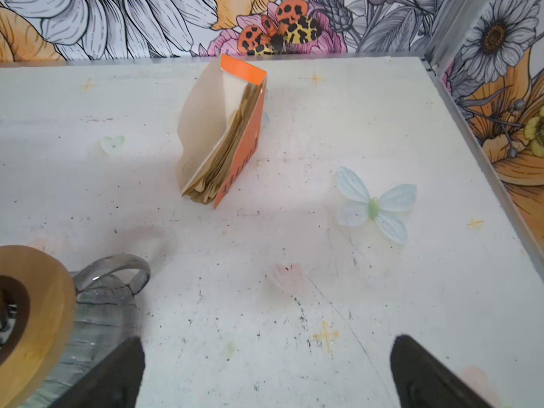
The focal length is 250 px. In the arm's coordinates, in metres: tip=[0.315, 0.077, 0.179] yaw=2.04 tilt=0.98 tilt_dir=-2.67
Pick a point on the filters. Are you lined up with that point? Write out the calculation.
Filters: at (226, 152)
Where the gripper would land if lowered vertically: (265, 354)
Offset right in the picture ≈ -0.042 m
Offset up in the picture ≈ 0.175 m
Picture right, in the arm's axes = (cos(yaw), sin(yaw)) = (cos(2.04), sin(2.04)) = (-0.452, 0.892)
Picture up, in the arm's axes = (-sin(yaw), cos(yaw)) = (-0.892, -0.452)
Move = offset right * picture right + offset up * picture up = -0.042 * (-0.452, 0.892) + 0.175 * (-0.892, -0.452) = (-0.137, -0.117) m
Goal = tip + move = (0.315, 0.077) + (-0.137, -0.117) = (0.178, -0.040) m
Length of the move = sqrt((-0.137)^2 + (-0.117)^2) = 0.180 m
Lined up (within 0.02 m)? 0.180 >= 0.02, so no
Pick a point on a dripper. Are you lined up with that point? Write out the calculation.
Dripper: at (41, 302)
Where the gripper would land if lowered vertically: (265, 354)
Offset right in the picture ≈ -0.139 m
Offset up in the picture ≈ 0.027 m
Picture right, in the arm's axes = (cos(yaw), sin(yaw)) = (cos(2.04), sin(2.04)) = (-0.452, 0.892)
Picture up, in the arm's axes = (-sin(yaw), cos(yaw)) = (-0.892, -0.452)
Move = offset right * picture right + offset up * picture up = -0.139 * (-0.452, 0.892) + 0.027 * (-0.892, -0.452) = (0.039, -0.136) m
Goal = tip + move = (0.315, 0.077) + (0.039, -0.136) = (0.354, -0.059) m
Length of the move = sqrt(0.039^2 + (-0.136)^2) = 0.141 m
Lined up (within 0.02 m)? 0.141 >= 0.02, so no
